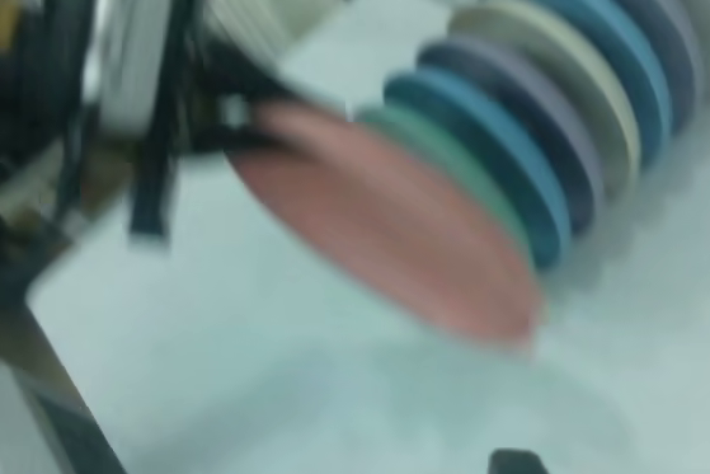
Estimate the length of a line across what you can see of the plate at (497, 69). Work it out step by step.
Real size ~ 14.9 cm
Edge pixels: (453, 37), (601, 198)
Apparent size = sqrt((601 - 453)**2 + (198 - 37)**2) = 219 px
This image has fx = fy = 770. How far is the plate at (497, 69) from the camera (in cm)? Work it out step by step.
Distance = focal length * real size / apparent size = 770 * 14.9 / 219 = 52.4 cm
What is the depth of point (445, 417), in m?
0.622
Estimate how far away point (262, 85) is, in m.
0.409
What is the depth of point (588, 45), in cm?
50.8
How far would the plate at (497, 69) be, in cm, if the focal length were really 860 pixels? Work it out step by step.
Distance = focal length * real size / apparent size = 860 * 14.9 / 219 = 58.5 cm
